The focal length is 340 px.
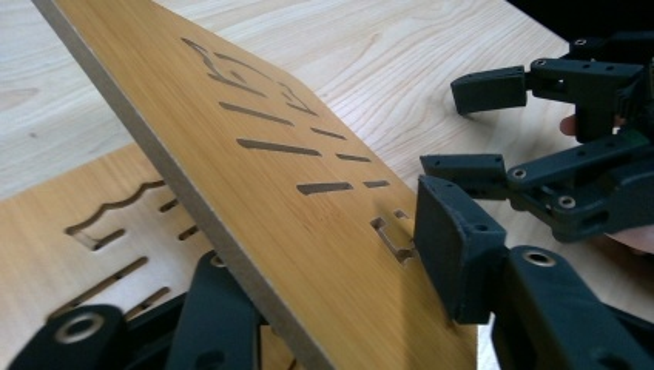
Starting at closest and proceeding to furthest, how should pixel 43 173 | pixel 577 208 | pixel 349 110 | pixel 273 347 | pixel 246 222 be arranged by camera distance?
1. pixel 246 222
2. pixel 273 347
3. pixel 577 208
4. pixel 43 173
5. pixel 349 110

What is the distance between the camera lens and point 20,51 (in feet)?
0.561

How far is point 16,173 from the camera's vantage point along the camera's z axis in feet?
0.460

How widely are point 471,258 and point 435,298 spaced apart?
0.058 ft

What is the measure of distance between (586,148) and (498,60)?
15.8 centimetres

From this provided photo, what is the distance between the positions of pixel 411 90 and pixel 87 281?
20.0cm

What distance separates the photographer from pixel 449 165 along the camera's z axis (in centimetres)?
15.8

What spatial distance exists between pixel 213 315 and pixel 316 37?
0.694 ft

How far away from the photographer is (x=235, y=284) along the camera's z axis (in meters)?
0.065

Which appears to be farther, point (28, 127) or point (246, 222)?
point (28, 127)

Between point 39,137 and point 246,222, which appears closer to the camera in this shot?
point 246,222

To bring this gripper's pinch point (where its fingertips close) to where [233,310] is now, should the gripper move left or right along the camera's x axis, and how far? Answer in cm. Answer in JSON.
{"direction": "left", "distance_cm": 2.6}

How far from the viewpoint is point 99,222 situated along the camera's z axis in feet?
0.423

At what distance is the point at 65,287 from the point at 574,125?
0.838ft

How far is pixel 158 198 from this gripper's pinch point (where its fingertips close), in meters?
0.084

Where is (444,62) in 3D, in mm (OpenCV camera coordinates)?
(87, -91, 245)

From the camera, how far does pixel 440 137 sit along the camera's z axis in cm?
20.4

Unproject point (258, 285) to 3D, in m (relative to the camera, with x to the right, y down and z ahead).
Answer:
(-0.012, 0.017, 0.057)

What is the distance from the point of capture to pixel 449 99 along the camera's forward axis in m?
0.225

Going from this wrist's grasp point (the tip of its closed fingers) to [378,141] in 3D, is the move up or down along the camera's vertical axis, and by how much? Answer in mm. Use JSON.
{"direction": "up", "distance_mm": 33}

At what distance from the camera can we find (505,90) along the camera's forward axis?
19.6 cm

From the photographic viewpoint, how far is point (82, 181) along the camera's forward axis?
0.136 metres

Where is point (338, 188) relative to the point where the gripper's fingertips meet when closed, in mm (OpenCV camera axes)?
(-6, -6, -15)

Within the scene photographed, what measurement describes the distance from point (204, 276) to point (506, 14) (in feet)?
1.146

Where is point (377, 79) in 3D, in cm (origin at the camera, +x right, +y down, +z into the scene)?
(3.3, -7.0, 21.9)

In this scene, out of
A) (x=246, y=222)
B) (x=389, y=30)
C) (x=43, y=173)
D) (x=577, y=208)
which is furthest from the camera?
(x=389, y=30)

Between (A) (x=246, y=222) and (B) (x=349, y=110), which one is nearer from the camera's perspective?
(A) (x=246, y=222)
